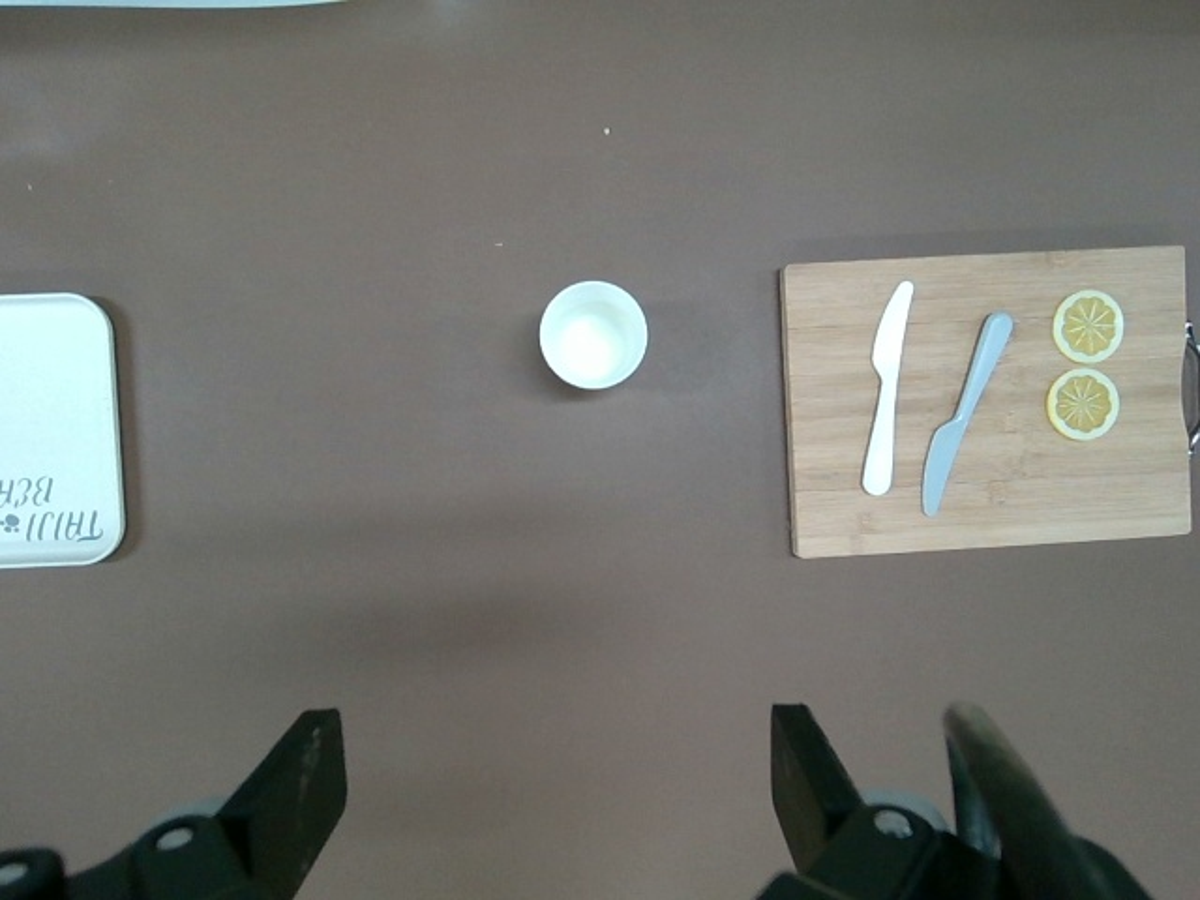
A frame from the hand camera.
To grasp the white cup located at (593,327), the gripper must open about 81 mm.
